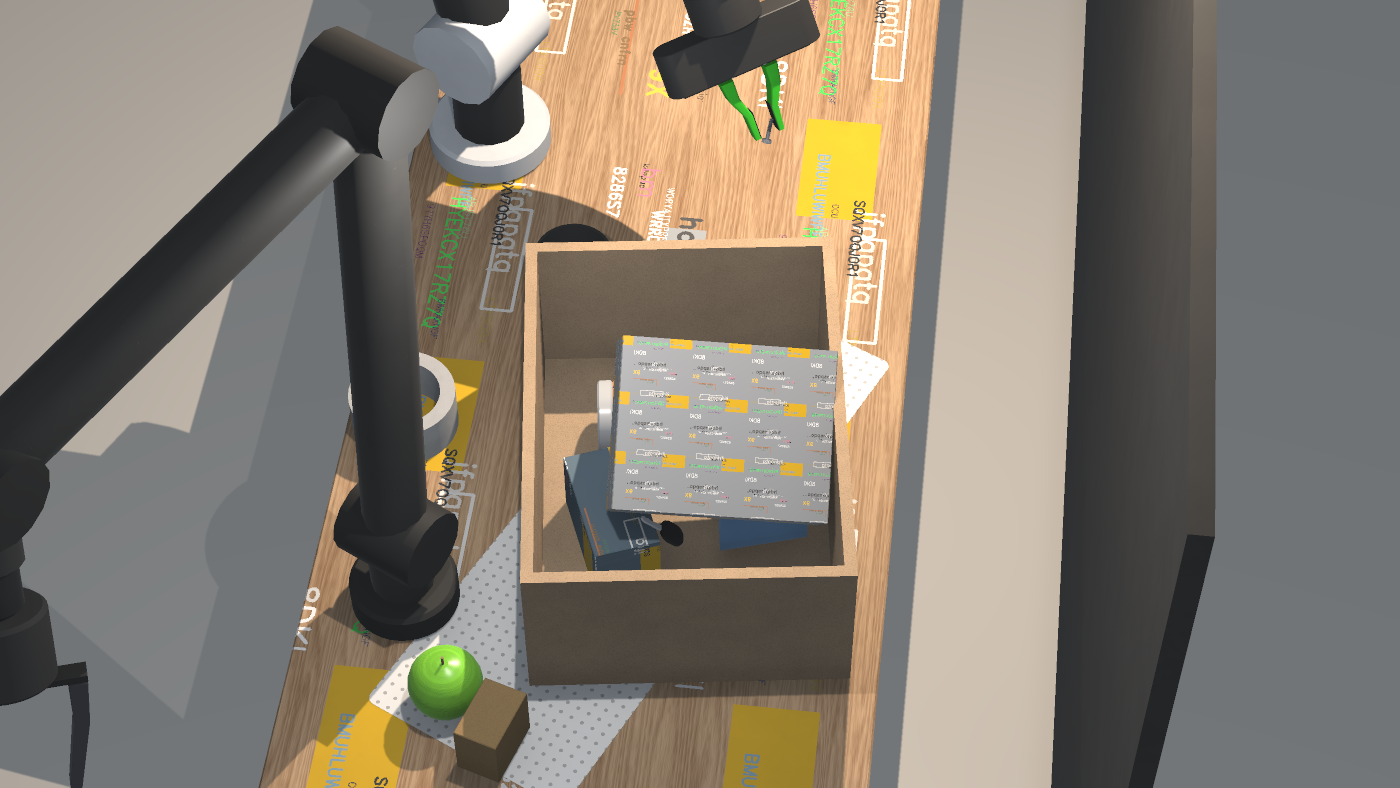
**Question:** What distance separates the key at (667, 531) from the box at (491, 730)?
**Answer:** 0.3 meters.

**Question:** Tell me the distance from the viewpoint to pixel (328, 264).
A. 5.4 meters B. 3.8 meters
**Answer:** B

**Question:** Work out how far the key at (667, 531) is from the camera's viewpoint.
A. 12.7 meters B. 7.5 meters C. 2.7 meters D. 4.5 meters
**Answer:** C

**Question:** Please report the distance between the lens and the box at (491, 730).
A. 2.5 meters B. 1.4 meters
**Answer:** A

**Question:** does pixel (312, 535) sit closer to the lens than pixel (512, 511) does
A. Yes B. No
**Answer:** B

